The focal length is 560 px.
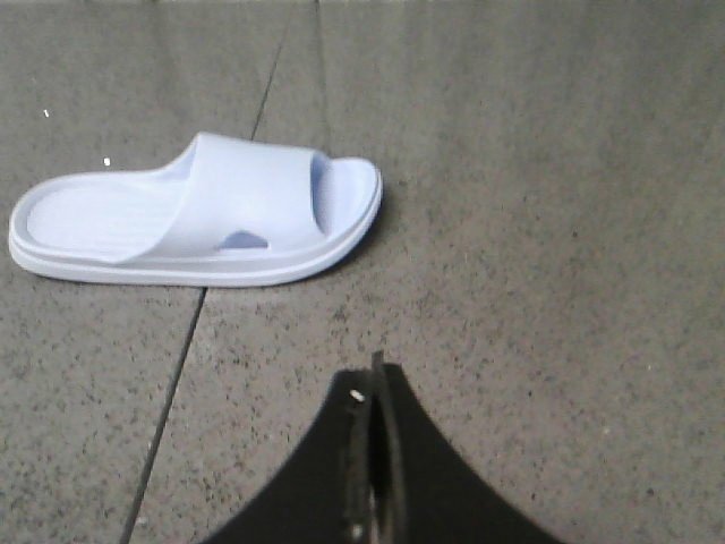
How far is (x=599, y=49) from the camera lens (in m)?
0.559

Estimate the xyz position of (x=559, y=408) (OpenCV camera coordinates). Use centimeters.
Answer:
(10.1, 7.6, 28.4)

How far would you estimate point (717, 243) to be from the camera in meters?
0.361

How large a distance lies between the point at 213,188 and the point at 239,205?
0.018 meters

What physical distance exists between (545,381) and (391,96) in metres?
0.304

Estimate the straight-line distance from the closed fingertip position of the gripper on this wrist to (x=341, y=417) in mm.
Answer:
27

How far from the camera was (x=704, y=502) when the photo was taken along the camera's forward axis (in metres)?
0.249

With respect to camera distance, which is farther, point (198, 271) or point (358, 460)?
point (198, 271)

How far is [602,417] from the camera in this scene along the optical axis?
27.9cm

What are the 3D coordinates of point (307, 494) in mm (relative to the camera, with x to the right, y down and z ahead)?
(-6, 30, 71)

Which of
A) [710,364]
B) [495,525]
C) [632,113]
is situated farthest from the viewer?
[632,113]

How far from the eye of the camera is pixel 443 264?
355mm

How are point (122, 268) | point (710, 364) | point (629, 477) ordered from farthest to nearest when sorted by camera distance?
point (122, 268) → point (710, 364) → point (629, 477)

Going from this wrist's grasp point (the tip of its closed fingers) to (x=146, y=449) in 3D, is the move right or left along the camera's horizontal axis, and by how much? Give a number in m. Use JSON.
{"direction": "left", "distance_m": 0.107}

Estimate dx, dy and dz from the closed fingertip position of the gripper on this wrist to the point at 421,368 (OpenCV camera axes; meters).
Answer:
(0.031, 0.028, 0.185)

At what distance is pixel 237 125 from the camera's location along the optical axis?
0.474 m

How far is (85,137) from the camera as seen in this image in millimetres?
467

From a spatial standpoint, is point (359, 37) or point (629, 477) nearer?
point (629, 477)

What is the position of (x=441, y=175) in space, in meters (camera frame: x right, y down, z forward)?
(0.062, -0.063, 0.419)

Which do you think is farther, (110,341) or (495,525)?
(110,341)

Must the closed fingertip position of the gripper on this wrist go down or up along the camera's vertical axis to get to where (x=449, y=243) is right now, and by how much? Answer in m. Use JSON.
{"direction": "up", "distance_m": 0.042}

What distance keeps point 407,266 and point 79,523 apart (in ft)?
0.715

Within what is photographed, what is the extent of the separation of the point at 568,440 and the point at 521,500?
1.56 inches

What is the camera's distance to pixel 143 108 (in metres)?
0.499

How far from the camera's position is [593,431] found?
0.900ft

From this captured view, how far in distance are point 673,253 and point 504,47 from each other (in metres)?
0.304

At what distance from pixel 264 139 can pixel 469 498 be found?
419 mm
